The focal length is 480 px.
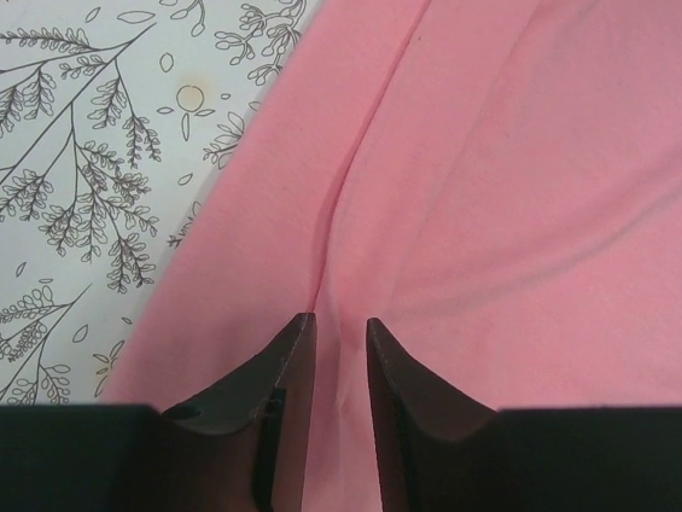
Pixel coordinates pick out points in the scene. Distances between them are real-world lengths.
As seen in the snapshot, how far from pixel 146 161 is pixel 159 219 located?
2.0cm

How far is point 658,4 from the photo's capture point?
215mm

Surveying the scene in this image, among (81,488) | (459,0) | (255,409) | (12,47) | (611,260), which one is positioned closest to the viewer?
(81,488)

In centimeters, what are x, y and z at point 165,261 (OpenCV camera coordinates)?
(-5.9, 0.2, 15.8)

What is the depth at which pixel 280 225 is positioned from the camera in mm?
168

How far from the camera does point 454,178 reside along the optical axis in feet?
0.605

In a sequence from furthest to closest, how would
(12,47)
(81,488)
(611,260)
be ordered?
(611,260) > (12,47) > (81,488)

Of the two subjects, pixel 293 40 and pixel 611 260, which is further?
pixel 611 260

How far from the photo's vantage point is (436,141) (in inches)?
7.11

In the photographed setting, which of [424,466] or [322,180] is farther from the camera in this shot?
[322,180]

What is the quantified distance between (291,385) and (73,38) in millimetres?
137

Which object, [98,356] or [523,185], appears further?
[523,185]

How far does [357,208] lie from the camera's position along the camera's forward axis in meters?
0.173

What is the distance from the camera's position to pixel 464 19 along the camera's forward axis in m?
0.184

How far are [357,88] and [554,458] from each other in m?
0.161

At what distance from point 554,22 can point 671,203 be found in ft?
0.323

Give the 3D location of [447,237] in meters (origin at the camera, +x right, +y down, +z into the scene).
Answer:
(0.041, -0.007, 0.182)

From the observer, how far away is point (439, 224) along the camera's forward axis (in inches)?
7.14

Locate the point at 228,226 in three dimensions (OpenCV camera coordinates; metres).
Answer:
(-0.038, -0.010, 0.163)

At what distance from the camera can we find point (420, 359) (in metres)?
0.183

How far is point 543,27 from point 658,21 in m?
0.063

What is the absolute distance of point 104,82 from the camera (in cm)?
15.4

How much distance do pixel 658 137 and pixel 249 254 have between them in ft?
0.628
